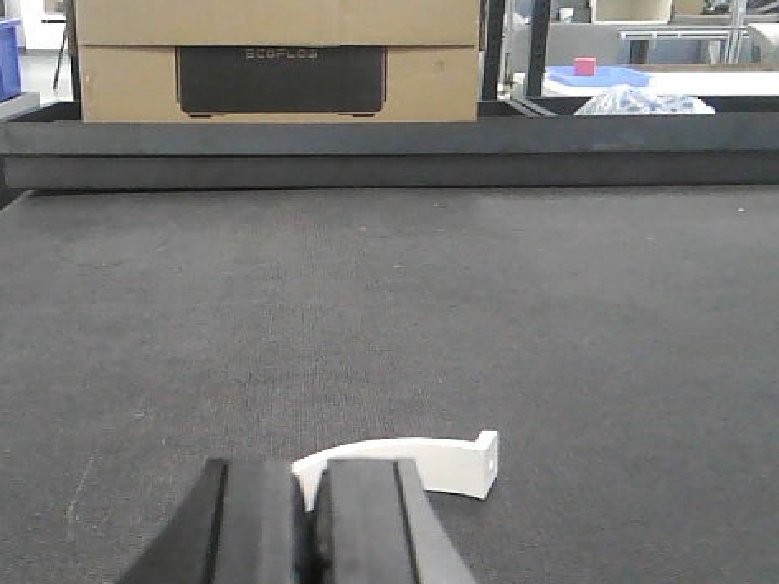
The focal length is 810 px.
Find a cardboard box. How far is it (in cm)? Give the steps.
Location: (208, 23)
Endpoints: (76, 23), (477, 23)
Apparent span = 477 − 76 = 401 px
Real span ≈ 45.9 cm
Depth = focal length × real span / apparent span = 810 × 45.9 / 401 = 92.7 cm
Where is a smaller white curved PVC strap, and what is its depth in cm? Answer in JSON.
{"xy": [451, 466], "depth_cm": 38.2}
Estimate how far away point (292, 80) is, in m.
0.931
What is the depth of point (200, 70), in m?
0.926
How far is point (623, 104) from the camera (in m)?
1.585
